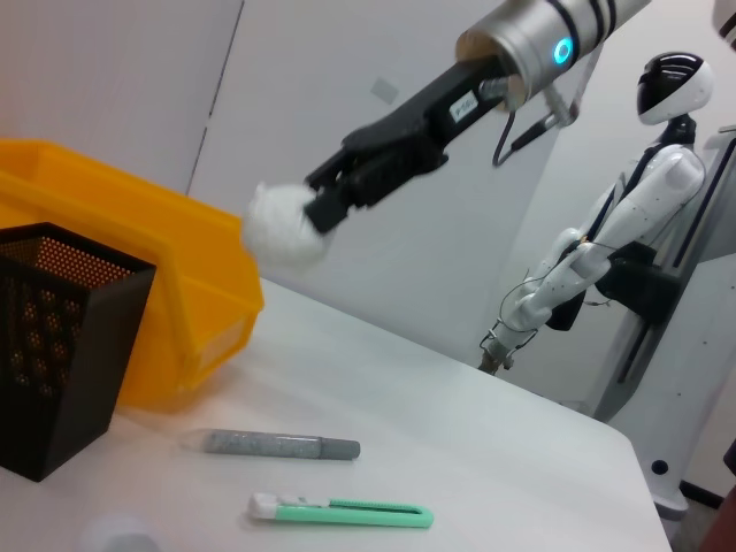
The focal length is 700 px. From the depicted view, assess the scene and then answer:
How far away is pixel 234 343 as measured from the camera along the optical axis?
1.781 ft

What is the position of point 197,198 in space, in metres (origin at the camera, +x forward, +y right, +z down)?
(0.899, -0.209, -0.104)

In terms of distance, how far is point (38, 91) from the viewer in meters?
0.574

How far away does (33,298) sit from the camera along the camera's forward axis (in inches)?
13.60

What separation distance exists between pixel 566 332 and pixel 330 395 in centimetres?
208.8

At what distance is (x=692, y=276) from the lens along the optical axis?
1911 millimetres

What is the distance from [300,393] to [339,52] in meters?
0.440

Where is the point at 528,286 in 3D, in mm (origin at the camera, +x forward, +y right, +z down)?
(2109, 504, 23)

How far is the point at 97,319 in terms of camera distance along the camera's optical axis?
359 mm

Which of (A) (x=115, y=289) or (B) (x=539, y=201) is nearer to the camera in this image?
(A) (x=115, y=289)

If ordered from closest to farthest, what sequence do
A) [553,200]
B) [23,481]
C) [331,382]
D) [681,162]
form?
[23,481]
[331,382]
[681,162]
[553,200]

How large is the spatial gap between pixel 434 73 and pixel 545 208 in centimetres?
185.6

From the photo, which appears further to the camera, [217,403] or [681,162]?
[681,162]

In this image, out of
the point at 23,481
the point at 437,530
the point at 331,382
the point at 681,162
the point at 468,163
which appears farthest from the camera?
the point at 681,162

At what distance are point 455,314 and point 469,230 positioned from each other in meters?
0.104

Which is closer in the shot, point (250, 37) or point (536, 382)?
point (250, 37)

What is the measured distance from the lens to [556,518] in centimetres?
53.6

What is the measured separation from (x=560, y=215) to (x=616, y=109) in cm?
40.7

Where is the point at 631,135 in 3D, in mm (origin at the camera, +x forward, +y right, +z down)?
(2466, 946, -503)

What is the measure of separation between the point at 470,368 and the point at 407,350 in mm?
81

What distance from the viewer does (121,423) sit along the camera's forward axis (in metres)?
0.448

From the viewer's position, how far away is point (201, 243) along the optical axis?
56.6cm

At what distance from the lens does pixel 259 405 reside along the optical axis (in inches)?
21.17
